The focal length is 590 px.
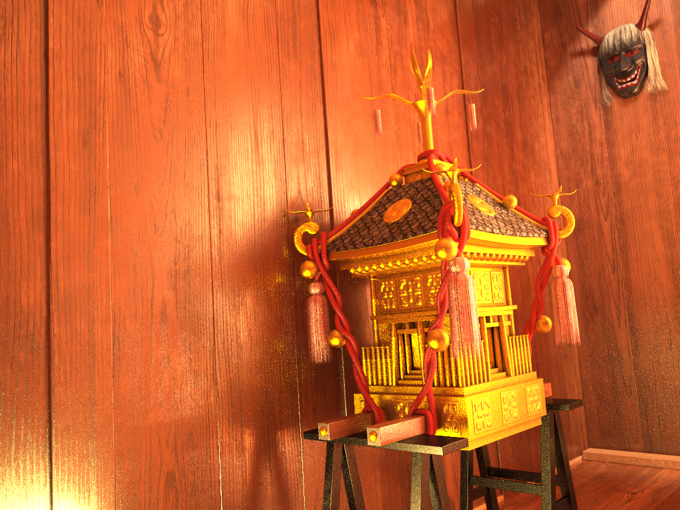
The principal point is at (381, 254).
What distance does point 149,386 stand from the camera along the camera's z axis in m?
1.35

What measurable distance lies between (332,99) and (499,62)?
3.91 ft

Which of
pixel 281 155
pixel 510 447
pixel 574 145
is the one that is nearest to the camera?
pixel 281 155

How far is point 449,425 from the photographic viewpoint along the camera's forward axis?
1.41 meters

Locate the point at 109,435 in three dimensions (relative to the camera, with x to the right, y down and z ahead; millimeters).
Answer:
(-583, 386, 1258)

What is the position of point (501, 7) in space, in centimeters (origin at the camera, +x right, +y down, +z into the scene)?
(58, -120, 285)

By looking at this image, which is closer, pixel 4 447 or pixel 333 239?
pixel 4 447

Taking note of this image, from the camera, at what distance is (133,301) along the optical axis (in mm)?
1344

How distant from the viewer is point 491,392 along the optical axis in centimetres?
147

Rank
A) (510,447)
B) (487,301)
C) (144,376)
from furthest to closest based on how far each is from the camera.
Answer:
(510,447) > (487,301) > (144,376)

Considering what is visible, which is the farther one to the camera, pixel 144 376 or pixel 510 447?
pixel 510 447

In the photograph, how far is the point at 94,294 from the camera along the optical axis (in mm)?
1276

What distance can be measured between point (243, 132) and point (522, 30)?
75.8 inches

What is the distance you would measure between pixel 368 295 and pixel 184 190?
0.69 metres

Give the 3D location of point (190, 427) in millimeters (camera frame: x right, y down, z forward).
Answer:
(-455, 414, 1404)

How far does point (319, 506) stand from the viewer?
5.42 ft

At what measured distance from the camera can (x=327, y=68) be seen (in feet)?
6.23

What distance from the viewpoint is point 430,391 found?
141 centimetres

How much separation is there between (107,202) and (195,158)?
269 mm

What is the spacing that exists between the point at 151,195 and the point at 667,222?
226cm

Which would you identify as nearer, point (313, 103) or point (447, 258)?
point (447, 258)

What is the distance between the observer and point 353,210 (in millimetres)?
1725

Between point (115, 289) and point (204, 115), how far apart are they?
0.52 meters
